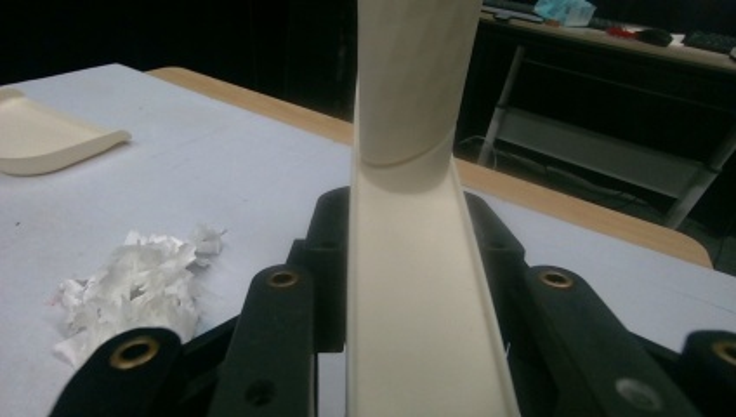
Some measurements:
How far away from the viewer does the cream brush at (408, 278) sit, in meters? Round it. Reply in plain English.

The range from the camera to the cream brush at (408, 278) is 0.08 meters.

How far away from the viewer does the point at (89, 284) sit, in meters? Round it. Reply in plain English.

The range from the camera to the point at (89, 284) is 0.23 meters.

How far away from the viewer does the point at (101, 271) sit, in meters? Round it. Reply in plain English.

The range from the camera to the point at (101, 271) is 0.22 meters.

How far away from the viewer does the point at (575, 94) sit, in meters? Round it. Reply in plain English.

The range from the camera to the point at (575, 94) is 1.40 meters.

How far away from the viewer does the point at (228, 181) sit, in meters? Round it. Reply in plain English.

The range from the camera to the point at (228, 181) is 0.35 meters.

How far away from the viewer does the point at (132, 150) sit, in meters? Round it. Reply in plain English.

The range from the camera to the point at (132, 150) is 0.38 meters.

